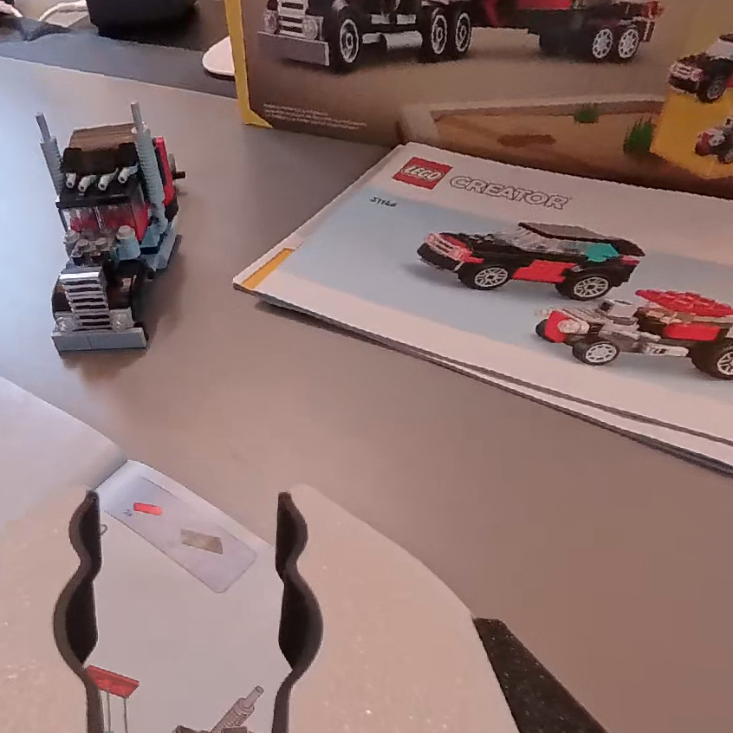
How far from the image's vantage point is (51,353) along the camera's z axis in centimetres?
28.3

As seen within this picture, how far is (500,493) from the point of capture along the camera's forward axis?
0.226 meters

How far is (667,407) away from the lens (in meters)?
0.249

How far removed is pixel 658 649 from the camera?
0.187 meters

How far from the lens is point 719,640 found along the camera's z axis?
18.9 centimetres

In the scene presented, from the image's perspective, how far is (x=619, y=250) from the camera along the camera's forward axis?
0.315m

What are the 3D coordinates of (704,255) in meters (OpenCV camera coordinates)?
(0.114, -0.032, 0.309)

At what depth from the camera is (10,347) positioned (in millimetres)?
288

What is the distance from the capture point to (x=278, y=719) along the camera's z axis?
0.071 meters

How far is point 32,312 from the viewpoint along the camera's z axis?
30.5 cm

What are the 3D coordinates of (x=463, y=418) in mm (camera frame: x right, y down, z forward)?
(29, 22, 250)
